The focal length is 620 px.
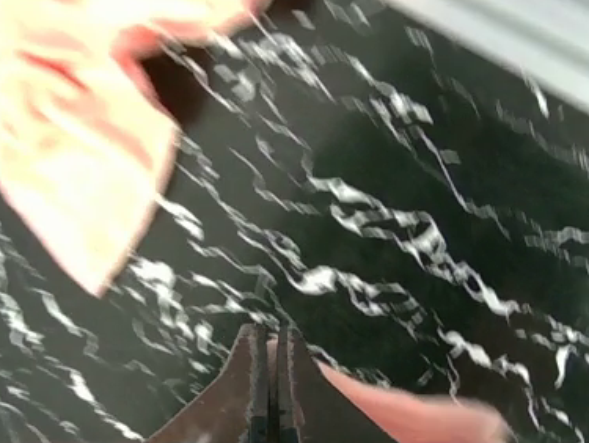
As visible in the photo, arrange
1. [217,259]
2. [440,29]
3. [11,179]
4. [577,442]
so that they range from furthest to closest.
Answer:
[11,179] > [217,259] > [440,29] > [577,442]

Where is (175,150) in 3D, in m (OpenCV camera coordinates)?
(-0.092, -0.054, 0.476)

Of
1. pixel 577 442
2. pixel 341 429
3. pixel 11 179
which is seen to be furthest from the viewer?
pixel 11 179

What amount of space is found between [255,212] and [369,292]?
102 mm

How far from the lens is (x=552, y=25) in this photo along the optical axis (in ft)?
1.189

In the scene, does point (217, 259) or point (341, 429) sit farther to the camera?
point (217, 259)

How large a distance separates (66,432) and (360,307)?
0.962 ft

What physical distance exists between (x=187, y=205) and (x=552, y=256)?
0.258 meters

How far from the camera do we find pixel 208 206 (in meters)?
0.461

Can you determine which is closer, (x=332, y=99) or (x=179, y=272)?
(x=332, y=99)

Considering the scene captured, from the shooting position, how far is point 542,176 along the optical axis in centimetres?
36.0

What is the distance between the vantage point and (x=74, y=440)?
51.2 cm

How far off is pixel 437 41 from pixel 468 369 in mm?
204

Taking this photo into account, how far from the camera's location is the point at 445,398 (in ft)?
1.238

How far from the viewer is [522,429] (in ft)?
1.171

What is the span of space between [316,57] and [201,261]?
168 millimetres

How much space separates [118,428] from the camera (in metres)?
0.490

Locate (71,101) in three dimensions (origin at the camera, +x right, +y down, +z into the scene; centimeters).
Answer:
(-18.1, -9.7, 50.0)

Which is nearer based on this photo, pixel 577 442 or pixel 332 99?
pixel 577 442

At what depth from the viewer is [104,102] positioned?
0.492 m

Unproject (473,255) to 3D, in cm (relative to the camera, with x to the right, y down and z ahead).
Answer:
(10.8, 2.1, 37.5)

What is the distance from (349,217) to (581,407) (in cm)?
17.9

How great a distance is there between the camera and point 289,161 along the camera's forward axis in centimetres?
43.3
